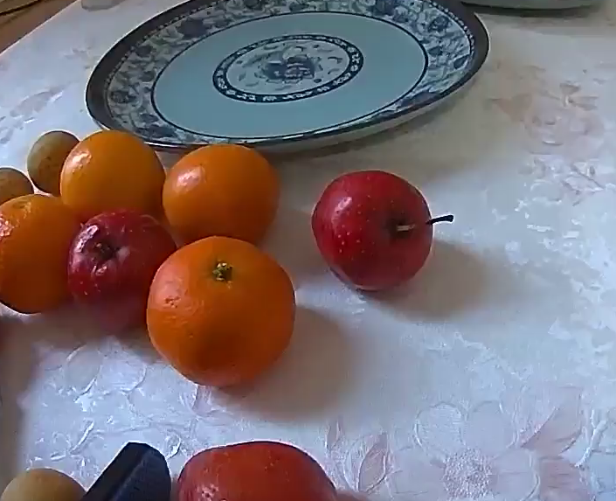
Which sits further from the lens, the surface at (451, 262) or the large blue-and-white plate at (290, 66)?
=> the large blue-and-white plate at (290, 66)
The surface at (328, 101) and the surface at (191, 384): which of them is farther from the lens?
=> the surface at (328, 101)
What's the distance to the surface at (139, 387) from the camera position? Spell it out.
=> one hundred thirty-one millimetres
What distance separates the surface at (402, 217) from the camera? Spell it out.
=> one hundred twenty-nine millimetres
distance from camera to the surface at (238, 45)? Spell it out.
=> two hundred fifty-five millimetres
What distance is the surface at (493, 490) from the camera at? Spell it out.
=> one hundred two millimetres
